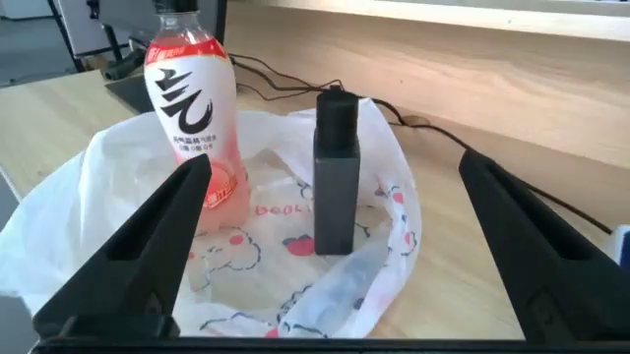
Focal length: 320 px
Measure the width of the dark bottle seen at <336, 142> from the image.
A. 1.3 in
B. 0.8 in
A.
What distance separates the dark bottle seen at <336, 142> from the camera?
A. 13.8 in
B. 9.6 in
B.
